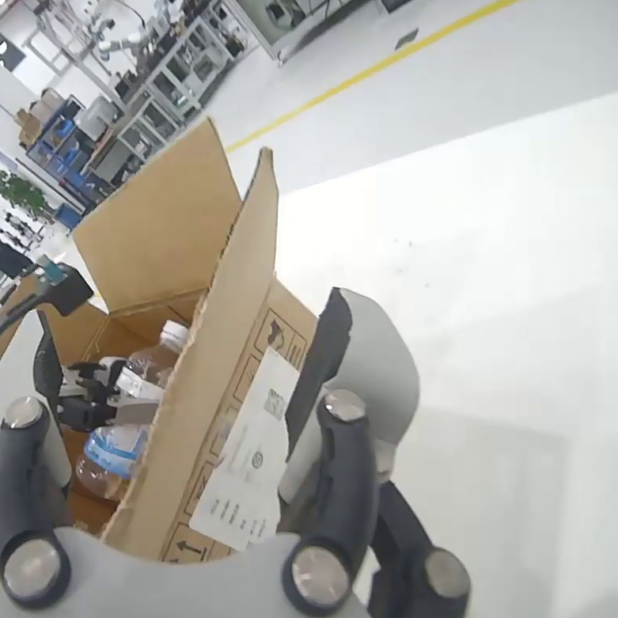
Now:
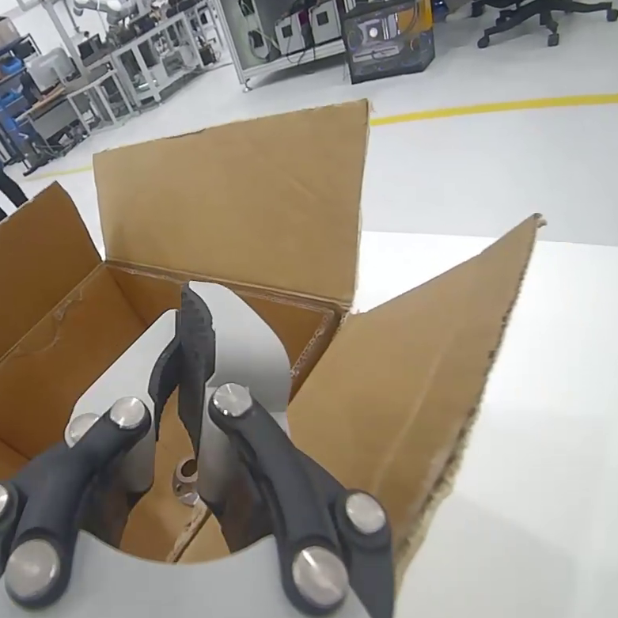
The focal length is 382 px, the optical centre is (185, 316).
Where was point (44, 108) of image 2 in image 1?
[101, 154]
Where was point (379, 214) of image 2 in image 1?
[454, 138]
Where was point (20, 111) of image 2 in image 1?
[82, 165]
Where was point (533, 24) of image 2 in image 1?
out of view
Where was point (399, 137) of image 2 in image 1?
[455, 49]
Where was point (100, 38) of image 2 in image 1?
[131, 73]
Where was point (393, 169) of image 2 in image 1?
[457, 85]
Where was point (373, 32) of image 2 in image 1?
out of view
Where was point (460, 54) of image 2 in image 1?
out of view
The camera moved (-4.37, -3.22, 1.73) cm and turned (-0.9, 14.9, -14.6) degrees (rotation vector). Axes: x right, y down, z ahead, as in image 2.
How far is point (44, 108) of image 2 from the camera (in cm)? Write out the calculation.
Match in image 1: (101, 154)
Lens distortion: small
Without the rotation = (101, 154) rotated by (0.9, -14.9, 14.6) degrees = (39, 102)
Disparity in y = 102 - 108 = -6 px, too small to triangulate
Depth by eye ~ 468.2 cm
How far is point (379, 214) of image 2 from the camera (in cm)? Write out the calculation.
Match in image 1: (454, 138)
Lens distortion: too large to triangulate
Depth by eye ~ 148.6 cm
